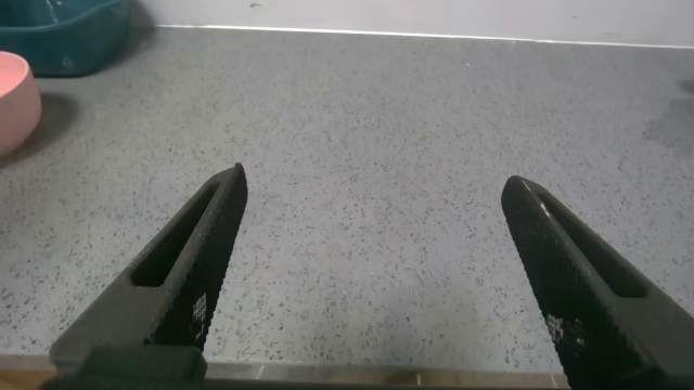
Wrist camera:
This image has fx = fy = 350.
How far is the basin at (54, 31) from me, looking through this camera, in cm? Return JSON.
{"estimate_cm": 42.4}
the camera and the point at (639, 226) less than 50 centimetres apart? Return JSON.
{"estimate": true}
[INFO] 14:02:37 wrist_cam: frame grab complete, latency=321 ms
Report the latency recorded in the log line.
321 ms
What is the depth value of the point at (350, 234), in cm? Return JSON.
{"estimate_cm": 31.7}
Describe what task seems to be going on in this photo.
No clear task is visible; the open gripper is just held over a mostly empty speckled surface.
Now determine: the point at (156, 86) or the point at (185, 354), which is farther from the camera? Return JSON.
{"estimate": "point at (156, 86)"}
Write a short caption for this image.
Open gripper over a speckled grey countertop
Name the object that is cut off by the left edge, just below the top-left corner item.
It looks like a pink cup or small bowl.
